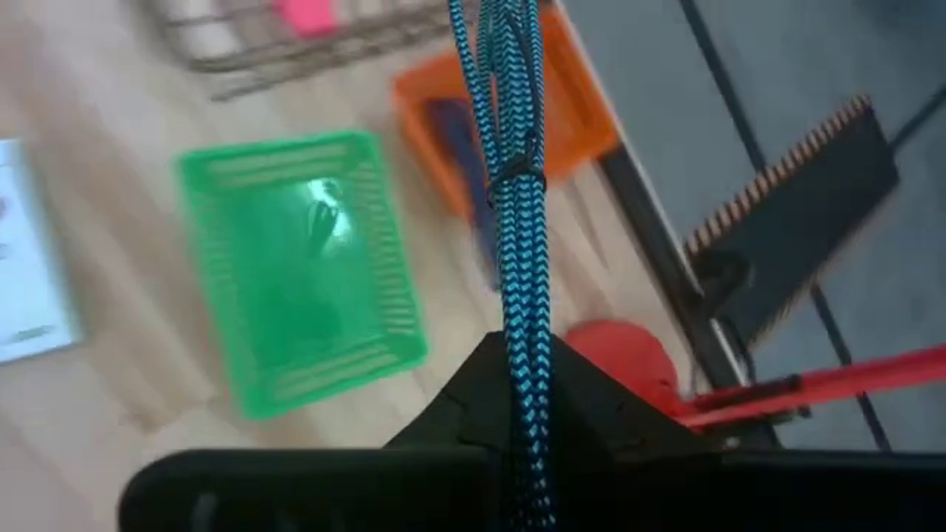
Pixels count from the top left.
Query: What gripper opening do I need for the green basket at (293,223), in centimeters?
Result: 11.4
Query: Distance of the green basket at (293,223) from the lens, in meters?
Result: 0.330
